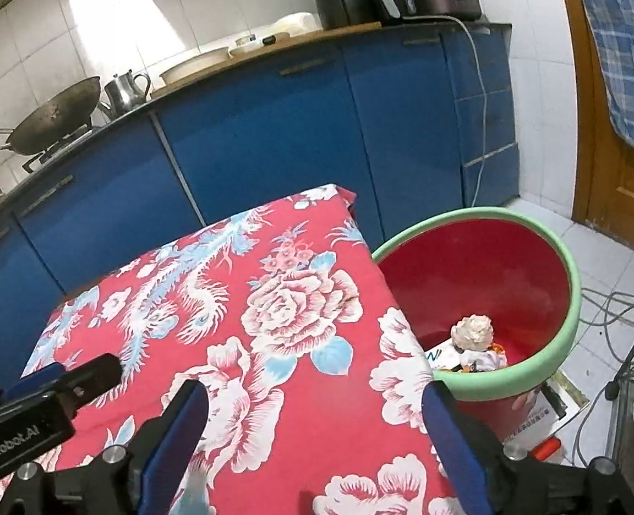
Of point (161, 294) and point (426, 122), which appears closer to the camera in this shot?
point (161, 294)

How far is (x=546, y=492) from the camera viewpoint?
50 mm

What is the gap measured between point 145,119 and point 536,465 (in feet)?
2.510

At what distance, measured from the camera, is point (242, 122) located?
706 millimetres

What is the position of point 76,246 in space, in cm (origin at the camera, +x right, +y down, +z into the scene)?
(-53.7, -4.0, 61.7)

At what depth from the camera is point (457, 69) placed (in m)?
0.912

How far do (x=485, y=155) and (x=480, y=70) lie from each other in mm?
329

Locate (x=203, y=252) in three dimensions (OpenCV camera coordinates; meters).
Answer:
(-0.160, -0.009, 0.462)

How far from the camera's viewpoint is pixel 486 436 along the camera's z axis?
74 mm

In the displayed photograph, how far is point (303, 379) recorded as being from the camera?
0.239 metres

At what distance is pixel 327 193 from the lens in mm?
492

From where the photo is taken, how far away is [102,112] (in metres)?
0.921

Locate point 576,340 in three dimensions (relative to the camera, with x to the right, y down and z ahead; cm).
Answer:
(72.3, 20.6, 71.4)

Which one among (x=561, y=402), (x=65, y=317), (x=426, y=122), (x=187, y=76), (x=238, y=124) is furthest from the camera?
(x=426, y=122)

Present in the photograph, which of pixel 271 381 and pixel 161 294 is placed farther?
pixel 161 294

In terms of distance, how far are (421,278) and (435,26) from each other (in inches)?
33.48

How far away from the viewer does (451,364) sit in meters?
0.460

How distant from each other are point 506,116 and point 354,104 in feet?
2.383

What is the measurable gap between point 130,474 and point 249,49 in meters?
0.978

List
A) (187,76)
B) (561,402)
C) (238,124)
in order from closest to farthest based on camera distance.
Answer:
(561,402) < (187,76) < (238,124)

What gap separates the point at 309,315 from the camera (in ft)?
0.956

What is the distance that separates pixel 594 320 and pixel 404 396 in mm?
932

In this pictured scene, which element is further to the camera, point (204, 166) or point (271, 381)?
point (204, 166)
